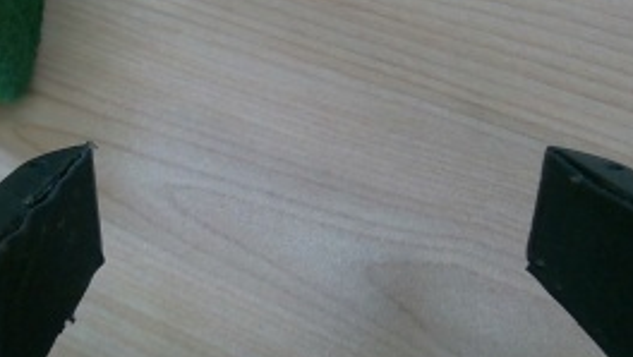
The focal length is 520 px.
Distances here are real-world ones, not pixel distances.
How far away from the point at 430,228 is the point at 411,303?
2.1 cm

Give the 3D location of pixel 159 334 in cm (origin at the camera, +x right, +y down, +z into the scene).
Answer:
(-4.0, 4.0, 13.4)

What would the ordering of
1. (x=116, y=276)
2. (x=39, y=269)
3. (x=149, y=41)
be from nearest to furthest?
(x=39, y=269)
(x=116, y=276)
(x=149, y=41)

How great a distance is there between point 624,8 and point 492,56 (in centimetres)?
5.1

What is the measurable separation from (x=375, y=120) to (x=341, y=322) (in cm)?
5.8

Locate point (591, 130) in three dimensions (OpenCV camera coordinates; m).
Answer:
(0.082, -0.015, 0.163)

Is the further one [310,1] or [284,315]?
[310,1]

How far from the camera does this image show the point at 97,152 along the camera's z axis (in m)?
0.147

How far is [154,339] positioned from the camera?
0.437 ft

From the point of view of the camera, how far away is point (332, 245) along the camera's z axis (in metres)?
0.145

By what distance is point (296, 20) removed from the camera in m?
0.166

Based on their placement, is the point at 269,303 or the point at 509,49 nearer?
the point at 269,303

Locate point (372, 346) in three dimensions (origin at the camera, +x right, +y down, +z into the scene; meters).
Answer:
(0.014, 0.042, 0.138)

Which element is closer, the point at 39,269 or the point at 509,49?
the point at 39,269

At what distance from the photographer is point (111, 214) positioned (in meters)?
0.141

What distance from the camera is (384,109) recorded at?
159 millimetres

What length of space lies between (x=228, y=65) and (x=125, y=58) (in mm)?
33

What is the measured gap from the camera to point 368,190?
5.94 inches

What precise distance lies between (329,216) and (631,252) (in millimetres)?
81

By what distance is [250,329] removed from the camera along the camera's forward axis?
136mm

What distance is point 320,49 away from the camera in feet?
0.536

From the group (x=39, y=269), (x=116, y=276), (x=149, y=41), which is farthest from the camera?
(x=149, y=41)

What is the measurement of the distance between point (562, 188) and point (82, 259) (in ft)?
0.264
